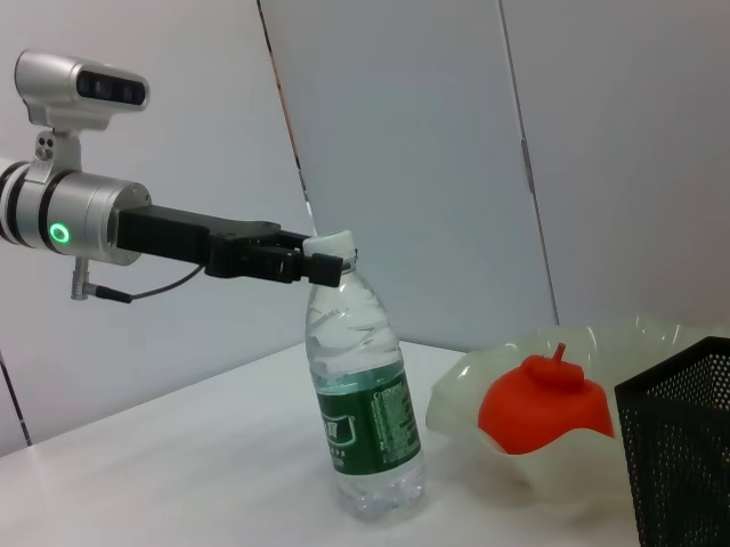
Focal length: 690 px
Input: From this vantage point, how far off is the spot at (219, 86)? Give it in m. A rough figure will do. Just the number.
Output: 0.89
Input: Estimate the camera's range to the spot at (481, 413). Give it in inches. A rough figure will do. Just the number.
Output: 19
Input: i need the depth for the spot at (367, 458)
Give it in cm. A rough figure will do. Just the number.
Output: 43
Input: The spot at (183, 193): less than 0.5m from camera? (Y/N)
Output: N
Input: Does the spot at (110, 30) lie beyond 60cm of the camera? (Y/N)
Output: Y
